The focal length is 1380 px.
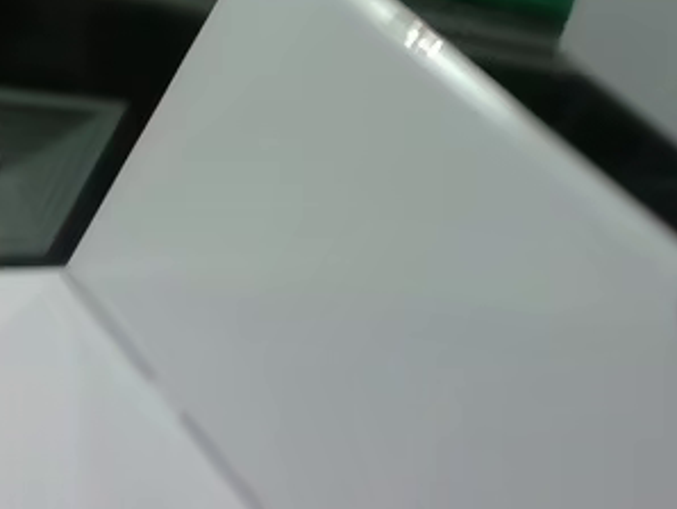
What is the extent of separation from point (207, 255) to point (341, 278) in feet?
0.425

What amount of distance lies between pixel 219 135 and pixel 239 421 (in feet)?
0.742

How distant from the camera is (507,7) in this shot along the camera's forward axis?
3.202 meters

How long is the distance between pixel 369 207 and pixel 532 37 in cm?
221.5

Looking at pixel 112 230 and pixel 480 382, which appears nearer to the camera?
pixel 480 382

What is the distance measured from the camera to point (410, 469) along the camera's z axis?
0.982 meters

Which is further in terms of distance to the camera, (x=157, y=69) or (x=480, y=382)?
(x=157, y=69)

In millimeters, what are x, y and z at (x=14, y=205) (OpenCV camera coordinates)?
(-668, -100, 2820)

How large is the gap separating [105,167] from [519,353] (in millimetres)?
2056

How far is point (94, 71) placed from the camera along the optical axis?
264.4 centimetres

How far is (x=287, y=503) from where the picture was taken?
103.7 centimetres

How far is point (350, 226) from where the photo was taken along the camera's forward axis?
1017 mm

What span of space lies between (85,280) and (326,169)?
26.1 cm

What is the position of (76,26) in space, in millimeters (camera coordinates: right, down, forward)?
(-482, -420, 2505)

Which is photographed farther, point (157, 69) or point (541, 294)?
point (157, 69)

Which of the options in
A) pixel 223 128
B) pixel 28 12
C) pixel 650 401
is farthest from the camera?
pixel 28 12

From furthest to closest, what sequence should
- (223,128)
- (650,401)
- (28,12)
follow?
1. (28,12)
2. (223,128)
3. (650,401)

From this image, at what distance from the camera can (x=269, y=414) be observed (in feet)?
3.448

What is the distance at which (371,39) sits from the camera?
101.7cm

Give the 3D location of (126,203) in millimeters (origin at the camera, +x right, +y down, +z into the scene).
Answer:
(-178, -43, 1148)

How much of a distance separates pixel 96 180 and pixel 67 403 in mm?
1907

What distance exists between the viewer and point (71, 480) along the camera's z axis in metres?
0.977

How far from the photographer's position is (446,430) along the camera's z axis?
3.173 ft
